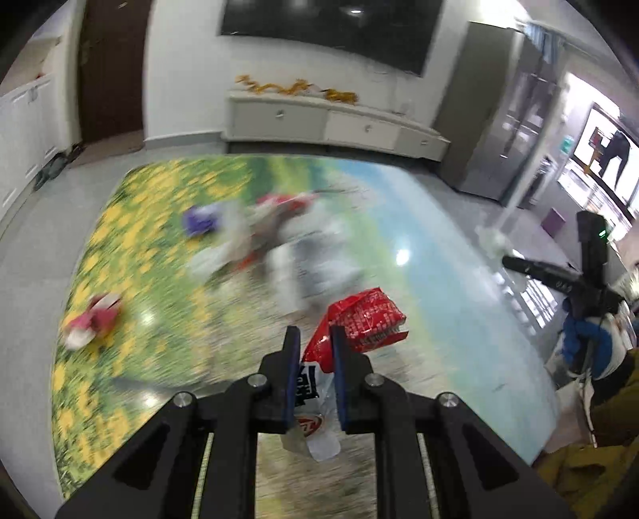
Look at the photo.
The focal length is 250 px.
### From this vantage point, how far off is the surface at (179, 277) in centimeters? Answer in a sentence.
In camera coordinates, the surface at (179, 277) has a depth of 21.3 cm.

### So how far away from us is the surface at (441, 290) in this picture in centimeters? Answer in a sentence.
The camera sees the surface at (441, 290) at a depth of 27.5 cm.

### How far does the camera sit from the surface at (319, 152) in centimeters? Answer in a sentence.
Looking through the camera, the surface at (319, 152) is about 166.5 cm away.

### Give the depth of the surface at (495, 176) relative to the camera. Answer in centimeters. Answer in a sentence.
From the viewpoint of this photo, the surface at (495, 176) is 178.8 cm away.

